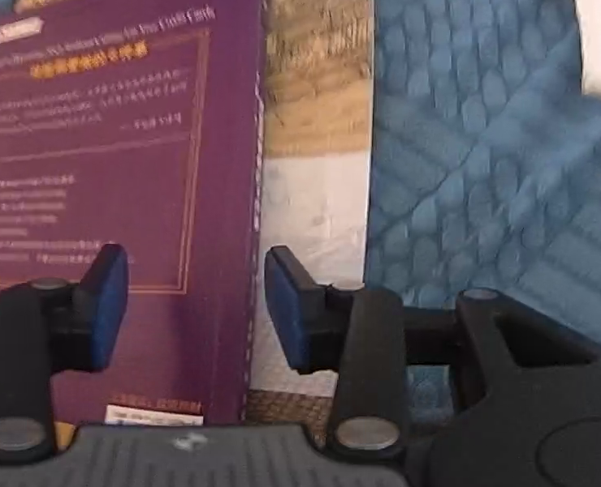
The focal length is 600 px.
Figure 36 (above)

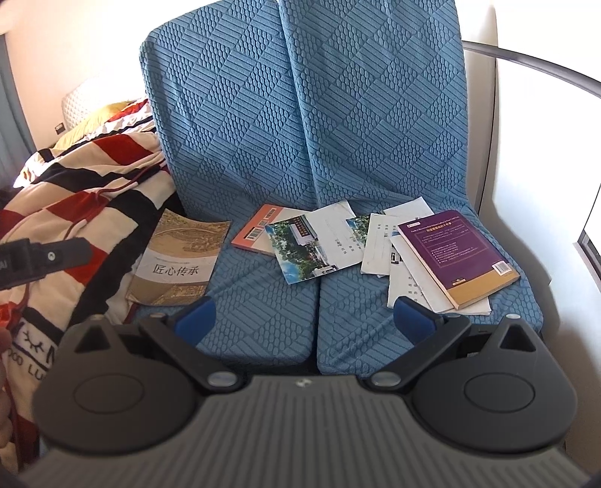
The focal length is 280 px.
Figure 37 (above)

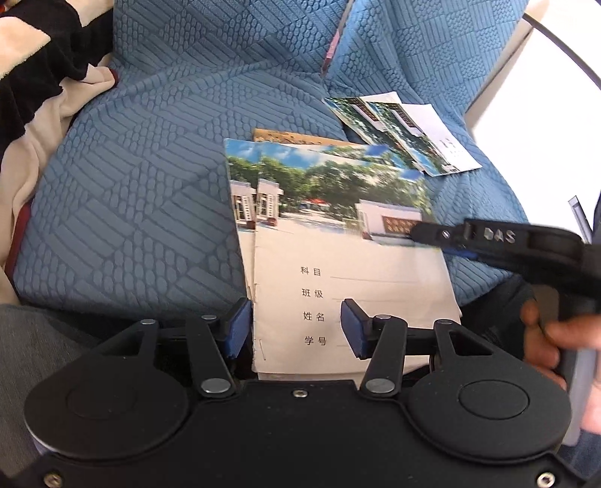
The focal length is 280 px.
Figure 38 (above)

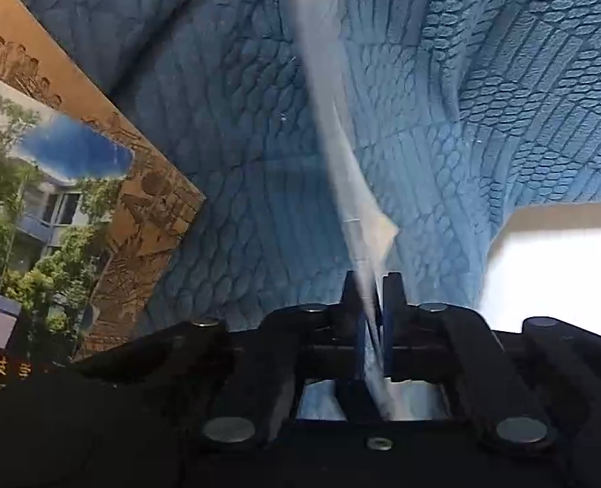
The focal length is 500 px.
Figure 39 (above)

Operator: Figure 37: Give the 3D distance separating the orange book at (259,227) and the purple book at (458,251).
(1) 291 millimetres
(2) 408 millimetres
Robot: 2
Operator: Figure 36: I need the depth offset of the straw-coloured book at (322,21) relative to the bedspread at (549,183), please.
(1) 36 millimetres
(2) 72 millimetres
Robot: 1
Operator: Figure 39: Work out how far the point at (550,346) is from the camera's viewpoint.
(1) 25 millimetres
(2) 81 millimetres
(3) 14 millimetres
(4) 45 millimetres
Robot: 2
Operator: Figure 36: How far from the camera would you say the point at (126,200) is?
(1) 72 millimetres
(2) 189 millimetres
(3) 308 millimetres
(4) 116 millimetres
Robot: 2
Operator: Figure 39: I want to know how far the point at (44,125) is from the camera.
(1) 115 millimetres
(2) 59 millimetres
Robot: 1
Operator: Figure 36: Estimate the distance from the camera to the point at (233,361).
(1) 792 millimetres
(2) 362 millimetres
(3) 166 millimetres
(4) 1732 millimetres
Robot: 3
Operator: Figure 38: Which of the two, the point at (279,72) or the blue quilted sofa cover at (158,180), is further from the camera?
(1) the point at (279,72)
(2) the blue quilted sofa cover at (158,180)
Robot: 1
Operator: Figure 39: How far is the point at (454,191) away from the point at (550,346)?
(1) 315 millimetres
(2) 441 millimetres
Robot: 1
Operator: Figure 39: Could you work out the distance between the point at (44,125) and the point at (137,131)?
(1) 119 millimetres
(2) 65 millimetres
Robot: 2
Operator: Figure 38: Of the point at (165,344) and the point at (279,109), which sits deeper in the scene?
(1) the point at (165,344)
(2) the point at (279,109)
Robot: 2
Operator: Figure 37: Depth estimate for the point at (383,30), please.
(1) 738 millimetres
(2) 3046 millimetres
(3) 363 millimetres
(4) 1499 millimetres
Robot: 3
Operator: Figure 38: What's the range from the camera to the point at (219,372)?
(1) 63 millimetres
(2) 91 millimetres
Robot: 1
